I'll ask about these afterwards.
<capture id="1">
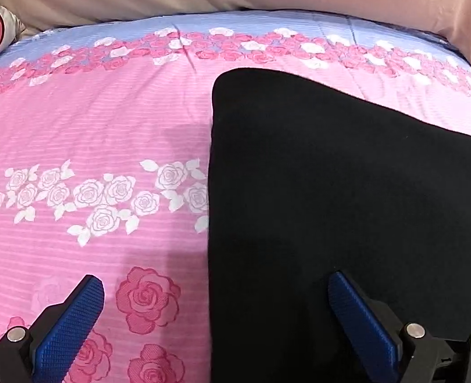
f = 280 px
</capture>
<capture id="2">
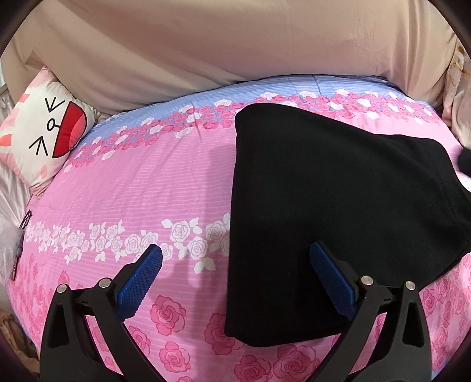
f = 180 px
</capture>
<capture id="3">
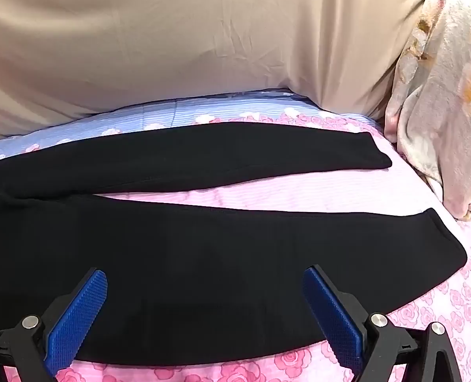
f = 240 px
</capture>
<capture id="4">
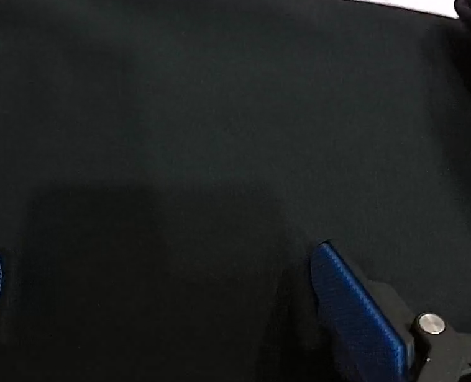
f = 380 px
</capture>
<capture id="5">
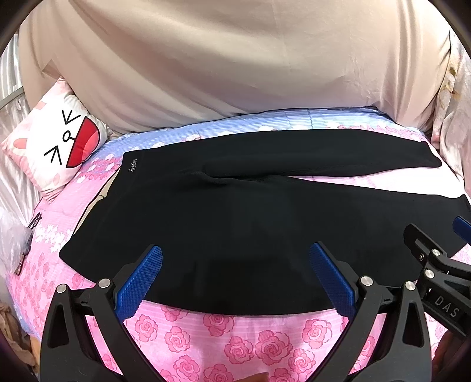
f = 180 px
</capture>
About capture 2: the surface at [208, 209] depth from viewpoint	194mm
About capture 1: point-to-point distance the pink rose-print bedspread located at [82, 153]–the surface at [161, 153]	72mm
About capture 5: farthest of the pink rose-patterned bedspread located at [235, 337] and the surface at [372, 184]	the surface at [372, 184]
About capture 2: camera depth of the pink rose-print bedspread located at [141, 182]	242mm
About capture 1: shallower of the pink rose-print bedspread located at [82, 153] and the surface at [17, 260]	the surface at [17, 260]
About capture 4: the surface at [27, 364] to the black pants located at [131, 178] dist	76mm
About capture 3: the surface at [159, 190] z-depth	303mm
